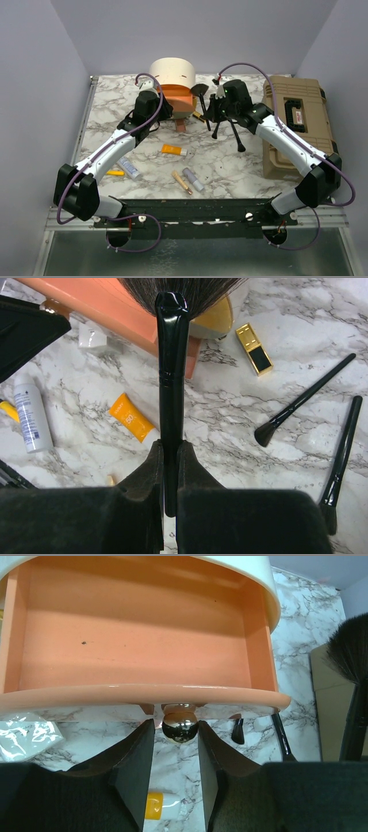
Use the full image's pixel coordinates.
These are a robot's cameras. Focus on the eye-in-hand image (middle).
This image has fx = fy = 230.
Input: Grasp planning: width of the gold lipstick at (x=254, y=347)? (in cm)
Output: 2.5
Input: Taking depth into account, what's the distance between the gold lipstick at (x=254, y=347) and the fan brush at (x=172, y=347)? (in cm)
Output: 24.8
Input: I'm curious how long the gold lipstick at (x=254, y=347) is. (in cm)
Output: 7.7
Input: For this photo, is the fan brush at (x=172, y=347) or the gold lipstick at (x=254, y=347) closer to the camera?
Output: fan brush
